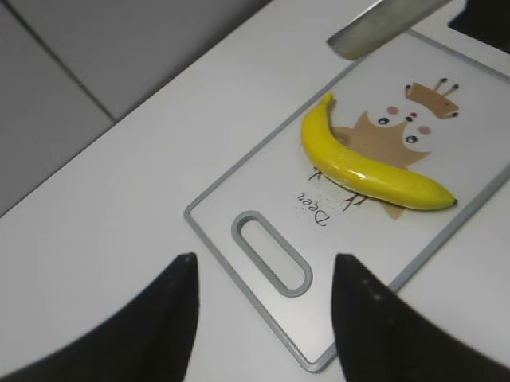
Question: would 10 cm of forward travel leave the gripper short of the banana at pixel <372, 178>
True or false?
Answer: true

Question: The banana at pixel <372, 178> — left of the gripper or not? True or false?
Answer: false

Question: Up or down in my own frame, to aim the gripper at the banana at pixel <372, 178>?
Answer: down

